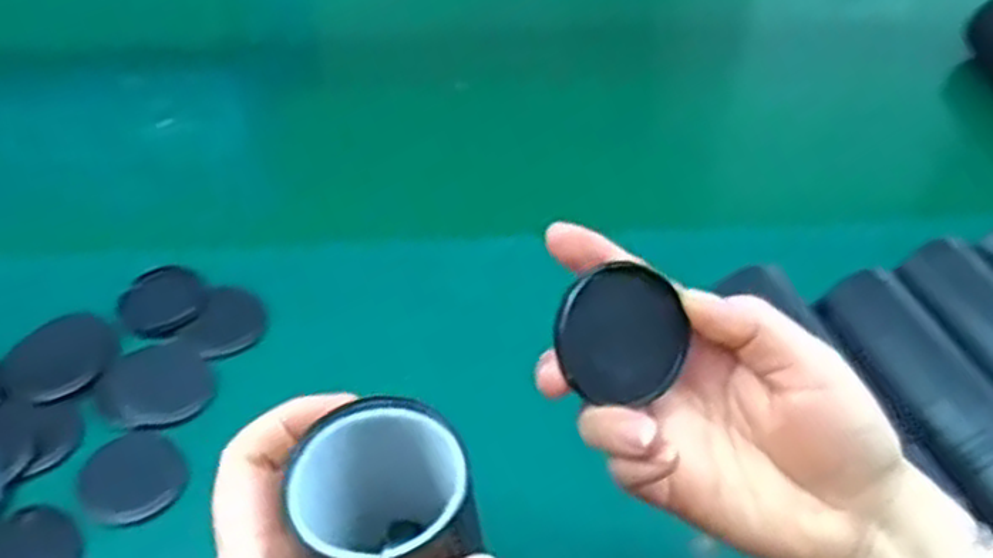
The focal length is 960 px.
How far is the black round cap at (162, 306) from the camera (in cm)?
55.9
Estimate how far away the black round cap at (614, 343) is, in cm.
33.1
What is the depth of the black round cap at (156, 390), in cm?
51.7
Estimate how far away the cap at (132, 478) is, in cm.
47.6
